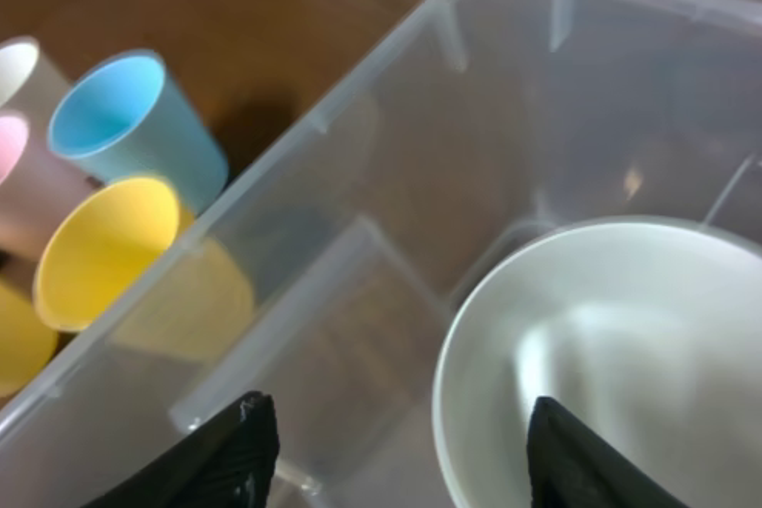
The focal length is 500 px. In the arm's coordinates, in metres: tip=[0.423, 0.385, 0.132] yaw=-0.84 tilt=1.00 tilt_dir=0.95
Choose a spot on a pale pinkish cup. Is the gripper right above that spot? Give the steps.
Pale pinkish cup: pixel (2, 191)
Going straight down, the gripper lands at: (472, 482)
Error right in the picture ≈ -0.245 m
Error up in the picture ≈ 0.148 m
Picture right, in the arm's axes = (cos(yaw), sin(yaw)) = (cos(-0.84), sin(-0.84)) = (0.667, -0.745)
Picture up, in the arm's axes = (-sin(yaw), cos(yaw)) = (0.745, 0.667)
Move = error right · picture right + error up · picture up = -0.245 · (0.667, -0.745) + 0.148 · (0.745, 0.667) = (-0.053, 0.281) m
New position = tip + move = (0.423, 0.385) + (-0.053, 0.281) = (0.370, 0.666) m
Distance to move = √((-0.053)² + 0.281²) = 0.286 m
Lined up (within 0.02 m)? 0.286 ≥ 0.02, so no
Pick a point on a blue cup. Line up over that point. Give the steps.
Blue cup: pixel (139, 147)
Going straight down, the gripper lands at: (472, 482)
Error right in the picture ≈ -0.164 m
Error up in the picture ≈ 0.166 m
Picture right, in the arm's axes = (cos(yaw), sin(yaw)) = (cos(-0.84), sin(-0.84)) = (0.667, -0.745)
Picture up, in the arm's axes = (-sin(yaw), cos(yaw)) = (0.745, 0.667)
Move = error right · picture right + error up · picture up = -0.164 · (0.667, -0.745) + 0.166 · (0.745, 0.667) = (0.014, 0.233) m
New position = tip + move = (0.423, 0.385) + (0.014, 0.233) = (0.437, 0.618) m
Distance to move = √(0.014² + 0.233²) = 0.233 m
Lined up to begin with (within 0.02 m)? 0.233 ≥ 0.02, so no
